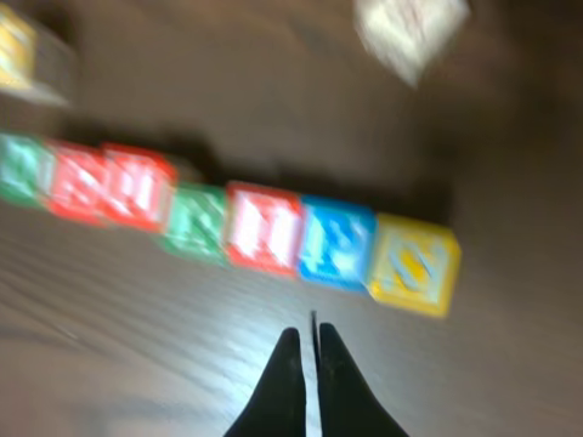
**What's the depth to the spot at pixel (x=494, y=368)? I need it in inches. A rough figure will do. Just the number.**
7

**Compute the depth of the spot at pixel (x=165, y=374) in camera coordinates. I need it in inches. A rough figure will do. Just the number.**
8

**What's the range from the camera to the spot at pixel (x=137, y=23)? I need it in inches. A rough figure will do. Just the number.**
8

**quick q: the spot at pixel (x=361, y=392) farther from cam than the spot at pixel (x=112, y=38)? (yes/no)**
No.

